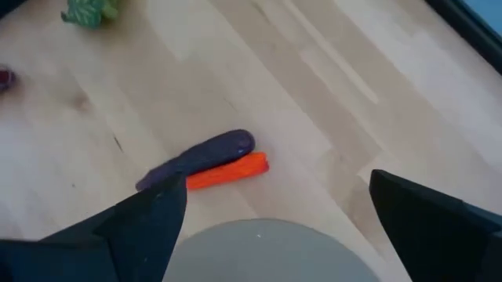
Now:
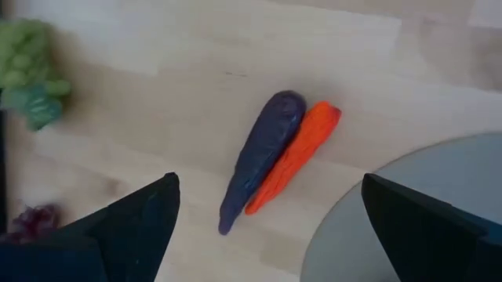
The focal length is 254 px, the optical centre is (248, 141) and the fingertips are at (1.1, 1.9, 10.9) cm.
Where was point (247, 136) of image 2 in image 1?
[204, 141]
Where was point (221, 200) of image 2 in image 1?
[153, 167]
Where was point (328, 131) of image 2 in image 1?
[255, 172]
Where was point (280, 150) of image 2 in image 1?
[218, 163]
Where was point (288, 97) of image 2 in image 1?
[247, 136]
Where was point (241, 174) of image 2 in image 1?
[181, 160]
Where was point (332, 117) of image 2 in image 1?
[262, 166]
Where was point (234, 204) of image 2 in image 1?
[161, 175]
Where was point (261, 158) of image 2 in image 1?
[202, 159]
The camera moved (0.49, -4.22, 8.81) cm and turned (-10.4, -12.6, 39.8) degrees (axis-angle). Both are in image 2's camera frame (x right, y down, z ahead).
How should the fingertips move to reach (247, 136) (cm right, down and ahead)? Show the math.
Match in image 1: (204, 141)
Lens distortion: small
Corrected for the turn = (204, 141) rotated by (10.4, 12.6, -39.8) degrees = (251, 108)
Disparity in y = 108 - 136 = -28 px
Pixels from centre = 108 - 141 = -33 px
Depth = (focal length * move down - pixels from centre * move ahead) / disparity = (254 * (-4.22) - (-33) * 8.81) / (-28) = (-1071.88 - (-290.73)) / (-28) = -781.15 / (-28) = 27.9 cm
Right of the camera = (x - centre x) * depth / focal length = (247 - 248) * 27.9 / 254 = -0.1 cm
Down from the camera = (y - centre y) * depth / focal length = (136 - 141) * 27.9 / 254 = -0.5 cm
From the fingertips = (right, down, depth) - fingertips = (-0.1, -0.5, 27.9) - (1.1, 1.9, 10.9) = (-1.2, -2.4, 17.0) cm
Between the fingers? no
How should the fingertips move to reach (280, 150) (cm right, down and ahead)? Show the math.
Match in image 1: (218, 163)
Lens distortion: small
Corrected for the turn = (218, 163) rotated by (10.4, 12.6, -39.8) degrees = (275, 116)
Disparity in y = 116 - 150 = -34 px
Pixels from centre = 116 - 141 = -25 px
Depth = (focal length * move down - pixels from centre * move ahead) / disparity = (254 * (-4.22) - (-25) * 8.81) / (-34) = (-1071.88 - (-220.25)) / (-34) = -851.63 / (-34) = 25.0 cm
Right of the camera = (x - centre x) * depth / focal length = (280 - 248) * 25.0 / 254 = 3.1 cm
Down from the camera = (y - centre y) * depth / focal length = (150 - 141) * 25.0 / 254 = 0.9 cm
From the fingertips = (right, down, depth) - fingertips = (3.1, 0.9, 25.0) - (1.1, 1.9, 10.9) = (2.0, -1.0, 14.1) cm
Between the fingers? no
